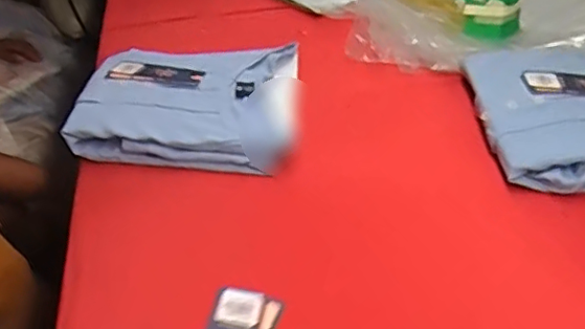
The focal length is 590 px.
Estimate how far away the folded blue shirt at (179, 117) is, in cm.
71.8
